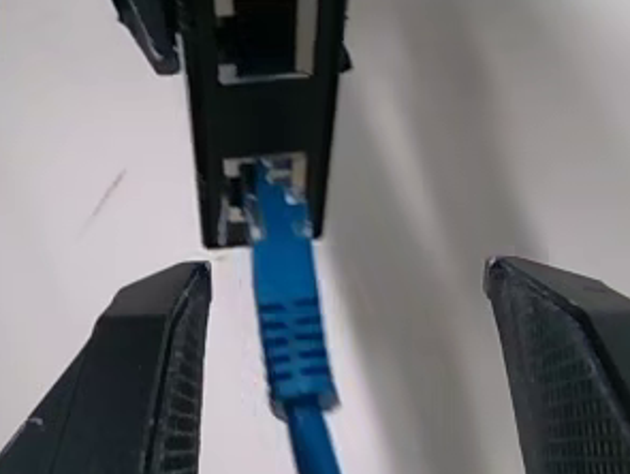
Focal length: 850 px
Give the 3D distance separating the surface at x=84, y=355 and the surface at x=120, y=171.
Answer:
Roughly 16.2cm.
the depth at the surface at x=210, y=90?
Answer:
Roughly 10.4cm.
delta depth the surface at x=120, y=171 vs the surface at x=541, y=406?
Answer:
Roughly 14.3cm.
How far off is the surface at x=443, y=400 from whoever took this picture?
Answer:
Roughly 17.5cm.
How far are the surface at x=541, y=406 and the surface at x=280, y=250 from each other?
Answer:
Roughly 3.8cm.
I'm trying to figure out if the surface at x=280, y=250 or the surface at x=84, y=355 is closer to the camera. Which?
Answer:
The surface at x=84, y=355.
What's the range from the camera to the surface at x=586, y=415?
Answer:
Roughly 7.5cm.
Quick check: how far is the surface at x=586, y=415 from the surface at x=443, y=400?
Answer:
Roughly 10.2cm.
